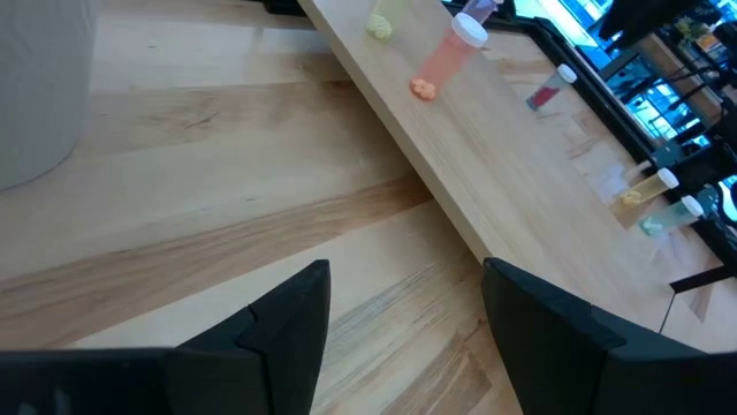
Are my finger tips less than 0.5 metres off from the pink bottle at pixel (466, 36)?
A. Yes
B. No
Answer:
A
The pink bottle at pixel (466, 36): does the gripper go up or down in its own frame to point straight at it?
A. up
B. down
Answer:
A
